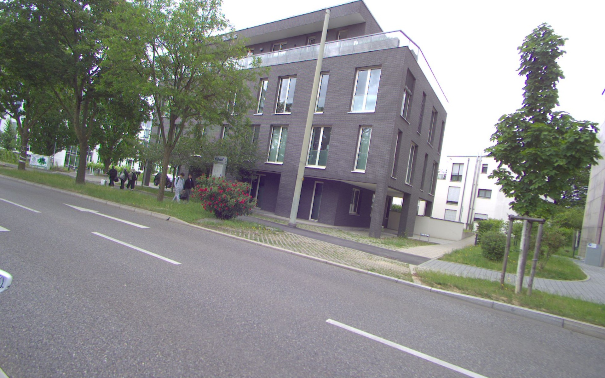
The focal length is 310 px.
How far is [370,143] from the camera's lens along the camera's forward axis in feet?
58.9

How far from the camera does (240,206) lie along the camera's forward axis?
11755 mm

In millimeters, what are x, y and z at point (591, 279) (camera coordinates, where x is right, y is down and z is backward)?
(9600, 2654, -10385)

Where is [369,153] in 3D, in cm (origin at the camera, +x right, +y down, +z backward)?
(377, -243, -1793)

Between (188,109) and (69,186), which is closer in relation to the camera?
(188,109)

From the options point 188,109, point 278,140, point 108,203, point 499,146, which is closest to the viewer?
point 499,146

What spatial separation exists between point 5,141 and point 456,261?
235 ft

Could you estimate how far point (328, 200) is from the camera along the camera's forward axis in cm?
2087

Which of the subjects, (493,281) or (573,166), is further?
(493,281)

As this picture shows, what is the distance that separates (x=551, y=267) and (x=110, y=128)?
4402 cm

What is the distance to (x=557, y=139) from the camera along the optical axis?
22.4 feet

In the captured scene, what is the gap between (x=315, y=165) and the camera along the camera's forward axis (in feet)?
66.6

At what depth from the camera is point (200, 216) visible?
37.0 feet

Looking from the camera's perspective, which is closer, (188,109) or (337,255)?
(337,255)

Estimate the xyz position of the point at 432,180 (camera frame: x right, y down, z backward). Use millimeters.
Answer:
(11041, -1404, -26672)

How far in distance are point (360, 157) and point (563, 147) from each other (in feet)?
40.7

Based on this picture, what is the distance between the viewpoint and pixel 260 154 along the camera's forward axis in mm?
19618

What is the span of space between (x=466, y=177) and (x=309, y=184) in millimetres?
25368

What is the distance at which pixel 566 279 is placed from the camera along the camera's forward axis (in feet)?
33.1

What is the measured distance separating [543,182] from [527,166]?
0.46 metres

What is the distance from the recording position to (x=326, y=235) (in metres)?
13.7

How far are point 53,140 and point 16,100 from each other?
44.8 ft

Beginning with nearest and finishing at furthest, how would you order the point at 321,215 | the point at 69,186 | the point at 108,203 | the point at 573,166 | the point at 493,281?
the point at 573,166 < the point at 493,281 < the point at 108,203 < the point at 69,186 < the point at 321,215
